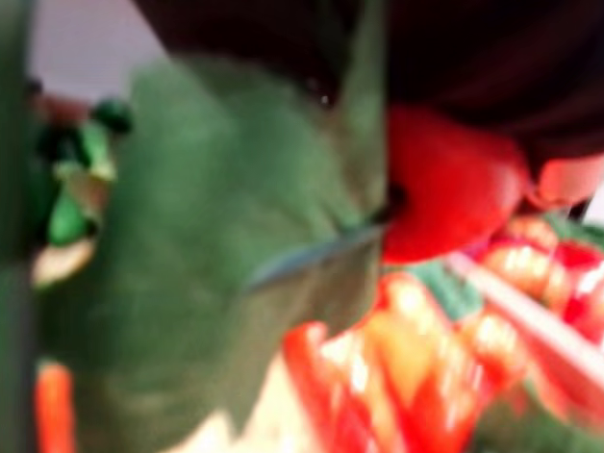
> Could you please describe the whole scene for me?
A large, blurry green shape fills much of the left and middle of the view, with a thin bluish-grey streak across it. To its right are a rounded red object and a cluster of shiny red and orange items, while smaller green items sit at the far left. The top of the picture is mostly very dark.
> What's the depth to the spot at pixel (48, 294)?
roughly 8.1 cm
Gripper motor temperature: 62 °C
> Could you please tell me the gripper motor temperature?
The gripper motor temperature is 62 °C.
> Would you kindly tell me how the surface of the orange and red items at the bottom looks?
Shiny, with bright highlights
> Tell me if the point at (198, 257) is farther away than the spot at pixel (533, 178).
no
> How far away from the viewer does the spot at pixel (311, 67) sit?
roughly 8.2 cm
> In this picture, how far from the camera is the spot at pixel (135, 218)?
roughly 7.4 cm
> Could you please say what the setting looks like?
It looks like a close, blurry view of colourful produce-like items, with a dark area above them.
